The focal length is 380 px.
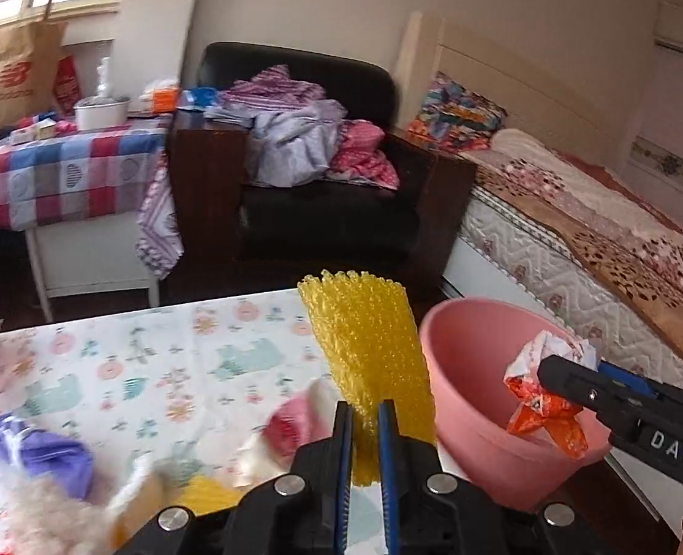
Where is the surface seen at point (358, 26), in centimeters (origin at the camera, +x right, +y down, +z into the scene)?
(5.1, -111.7, 139.9)

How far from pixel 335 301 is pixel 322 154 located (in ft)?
3.290

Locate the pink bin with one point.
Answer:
(468, 393)

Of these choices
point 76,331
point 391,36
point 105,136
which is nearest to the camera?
point 76,331

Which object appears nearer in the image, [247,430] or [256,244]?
[247,430]

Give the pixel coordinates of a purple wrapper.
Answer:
(45, 451)

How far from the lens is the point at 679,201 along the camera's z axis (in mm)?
2027

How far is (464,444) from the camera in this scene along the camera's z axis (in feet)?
0.866

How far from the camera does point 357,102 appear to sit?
1400 mm

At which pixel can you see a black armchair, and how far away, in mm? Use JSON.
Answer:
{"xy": [329, 221], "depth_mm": 1029}

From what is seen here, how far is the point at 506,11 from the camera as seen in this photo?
1522mm

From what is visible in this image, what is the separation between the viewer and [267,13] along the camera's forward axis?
1.249 meters

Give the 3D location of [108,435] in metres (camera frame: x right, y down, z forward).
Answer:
(-0.171, 0.107, 0.216)

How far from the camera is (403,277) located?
1.253 m

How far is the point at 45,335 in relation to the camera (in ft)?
0.858

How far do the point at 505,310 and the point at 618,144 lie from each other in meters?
3.010

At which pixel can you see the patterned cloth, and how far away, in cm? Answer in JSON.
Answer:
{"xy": [155, 356], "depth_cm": 29.0}

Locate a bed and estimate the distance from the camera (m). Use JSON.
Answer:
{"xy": [615, 246], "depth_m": 0.913}

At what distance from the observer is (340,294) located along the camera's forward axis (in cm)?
14.3

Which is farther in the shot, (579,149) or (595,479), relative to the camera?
(579,149)

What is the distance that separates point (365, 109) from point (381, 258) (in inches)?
26.86

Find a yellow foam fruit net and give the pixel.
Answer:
(367, 353)

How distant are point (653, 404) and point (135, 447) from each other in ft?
0.971
